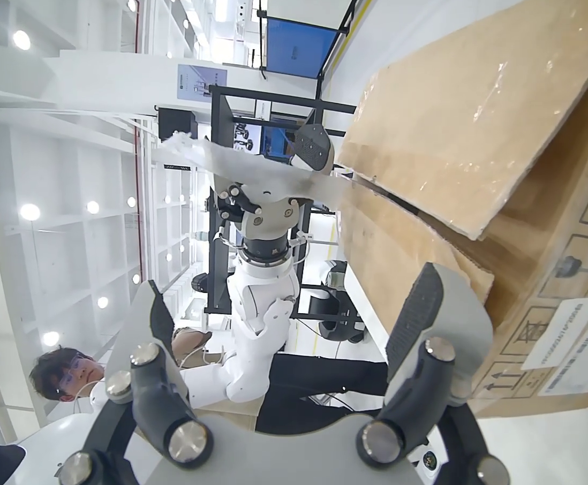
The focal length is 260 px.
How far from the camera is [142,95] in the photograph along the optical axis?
324.3cm

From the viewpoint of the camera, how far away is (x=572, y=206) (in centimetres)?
10.3

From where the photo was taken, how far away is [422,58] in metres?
0.213

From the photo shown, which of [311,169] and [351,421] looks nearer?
[351,421]

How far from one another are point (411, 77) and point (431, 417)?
0.261m

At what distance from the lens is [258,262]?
1.095 feet

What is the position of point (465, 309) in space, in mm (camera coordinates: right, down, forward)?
(51, 20, 75)

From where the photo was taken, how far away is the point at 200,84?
327.9 centimetres

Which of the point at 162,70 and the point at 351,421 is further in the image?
the point at 162,70

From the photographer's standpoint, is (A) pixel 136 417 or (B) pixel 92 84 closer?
(A) pixel 136 417

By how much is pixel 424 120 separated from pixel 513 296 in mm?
135

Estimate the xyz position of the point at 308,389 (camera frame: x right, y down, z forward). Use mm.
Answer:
(48, 554, 945)

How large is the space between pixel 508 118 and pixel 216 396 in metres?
0.663

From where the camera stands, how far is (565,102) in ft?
0.302

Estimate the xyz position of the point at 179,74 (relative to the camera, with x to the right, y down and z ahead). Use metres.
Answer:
(-1.461, -2.108, 3.224)

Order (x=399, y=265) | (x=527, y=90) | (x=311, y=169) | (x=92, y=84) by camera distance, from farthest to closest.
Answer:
(x=92, y=84) > (x=311, y=169) > (x=399, y=265) > (x=527, y=90)

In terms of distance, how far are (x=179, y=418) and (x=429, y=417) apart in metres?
0.061

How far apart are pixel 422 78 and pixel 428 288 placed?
0.200 meters

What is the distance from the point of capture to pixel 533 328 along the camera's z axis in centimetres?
12.6

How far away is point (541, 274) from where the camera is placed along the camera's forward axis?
113 mm

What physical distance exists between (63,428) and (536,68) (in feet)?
2.185

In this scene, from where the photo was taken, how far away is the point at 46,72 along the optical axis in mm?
3007

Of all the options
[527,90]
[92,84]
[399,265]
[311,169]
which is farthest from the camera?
[92,84]
